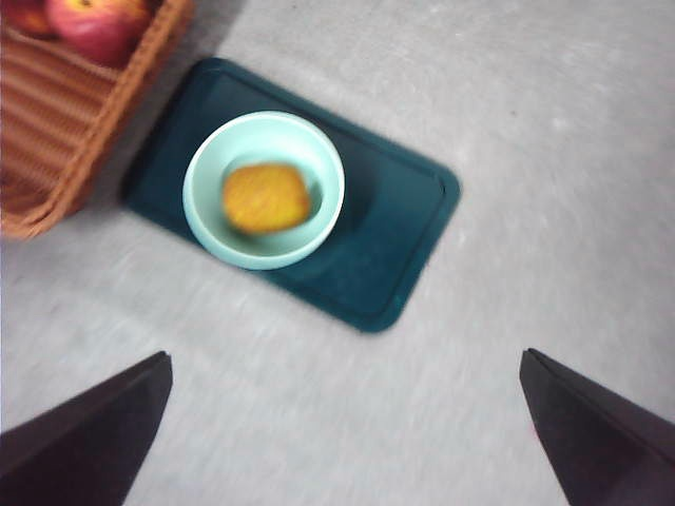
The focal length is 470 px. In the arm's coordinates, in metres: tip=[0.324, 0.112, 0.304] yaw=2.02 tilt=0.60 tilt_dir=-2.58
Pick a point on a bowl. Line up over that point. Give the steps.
Bowl: at (264, 250)
Where the gripper would land: (368, 362)
Gap right in the picture ~ -0.081 m
Gap up in the picture ~ 0.085 m
Picture right, in the arm's axes = (cos(yaw), sin(yaw)) = (cos(2.02), sin(2.02)) = (-0.434, 0.901)
Picture up, in the arm's axes = (-sin(yaw), cos(yaw)) = (-0.901, -0.434)
Move = gap right * picture right + gap up * picture up = -0.081 * (-0.434, 0.901) + 0.085 * (-0.901, -0.434) = (-0.041, -0.110) m
Target = tip + move = (0.324, 0.112) + (-0.041, -0.110) = (0.283, 0.002) m
Length of the move = sqrt((-0.041)**2 + (-0.110)**2) = 0.117 m
Lined up already (within 0.02 m)? 0.117 >= 0.02, so no
